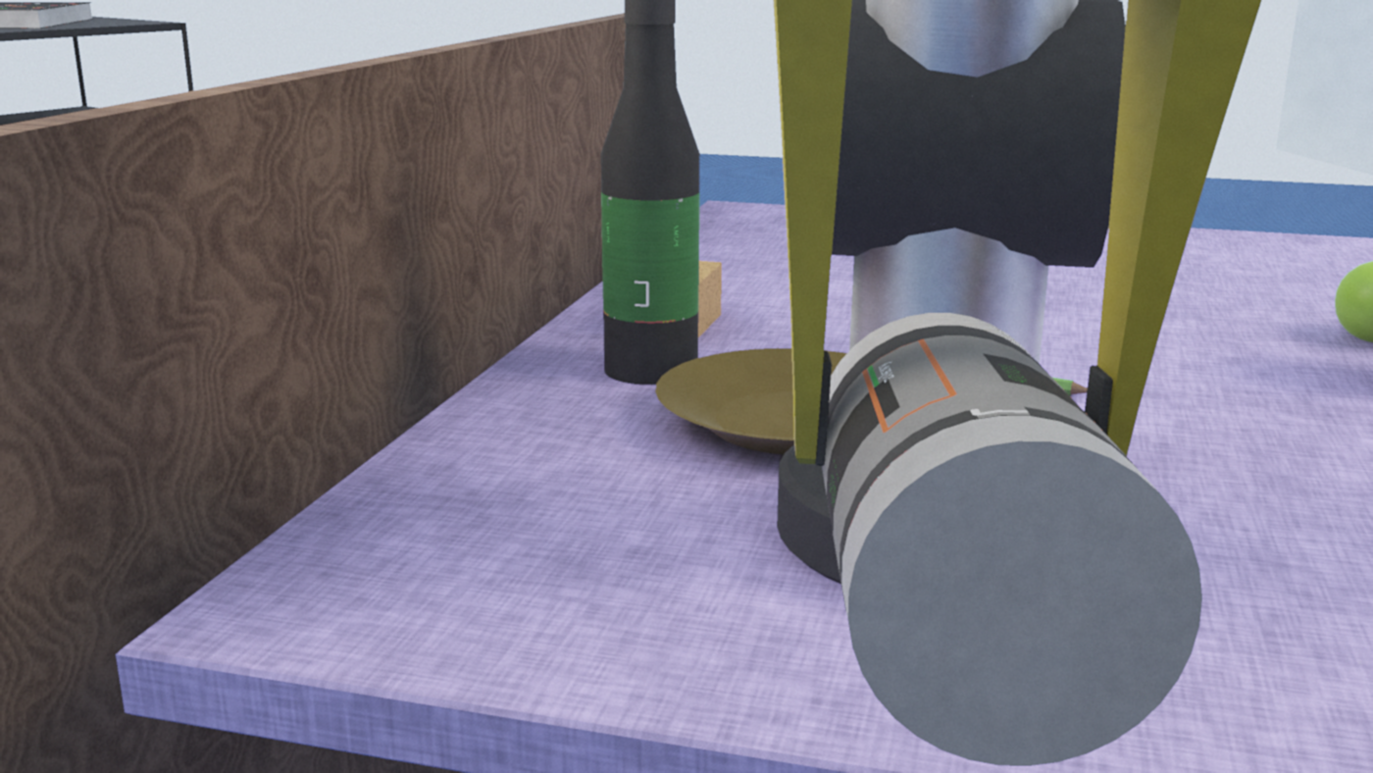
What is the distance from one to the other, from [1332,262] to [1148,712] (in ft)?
3.417

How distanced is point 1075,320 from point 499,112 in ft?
1.464

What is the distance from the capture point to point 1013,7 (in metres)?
0.484

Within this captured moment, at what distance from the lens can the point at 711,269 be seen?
0.923 meters

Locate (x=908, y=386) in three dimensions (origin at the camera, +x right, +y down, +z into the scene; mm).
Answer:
(43, 0, 251)

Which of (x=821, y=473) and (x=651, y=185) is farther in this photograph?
(x=651, y=185)

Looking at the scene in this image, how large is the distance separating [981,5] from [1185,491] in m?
0.298

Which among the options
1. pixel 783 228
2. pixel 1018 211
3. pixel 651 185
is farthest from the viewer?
pixel 783 228

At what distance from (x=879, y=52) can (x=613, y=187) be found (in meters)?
0.298

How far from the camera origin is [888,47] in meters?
0.505

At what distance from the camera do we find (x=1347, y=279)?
2.941ft

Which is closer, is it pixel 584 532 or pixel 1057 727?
pixel 1057 727

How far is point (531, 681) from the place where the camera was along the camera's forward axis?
489mm

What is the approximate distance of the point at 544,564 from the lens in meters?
0.579

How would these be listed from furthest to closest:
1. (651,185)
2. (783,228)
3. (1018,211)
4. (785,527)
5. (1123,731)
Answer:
(783,228)
(651,185)
(785,527)
(1018,211)
(1123,731)

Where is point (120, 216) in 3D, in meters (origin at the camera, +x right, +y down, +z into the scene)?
(-0.246, -0.074, 0.570)

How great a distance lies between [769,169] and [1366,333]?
4.405 m

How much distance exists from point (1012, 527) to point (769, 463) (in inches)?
19.10

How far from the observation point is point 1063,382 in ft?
2.600

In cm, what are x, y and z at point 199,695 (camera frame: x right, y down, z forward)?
(-18.7, 11.9, 50.5)

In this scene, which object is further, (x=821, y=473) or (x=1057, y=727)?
(x=821, y=473)

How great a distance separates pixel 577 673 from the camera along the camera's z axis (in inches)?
19.46

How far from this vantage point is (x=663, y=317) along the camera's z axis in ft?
2.612
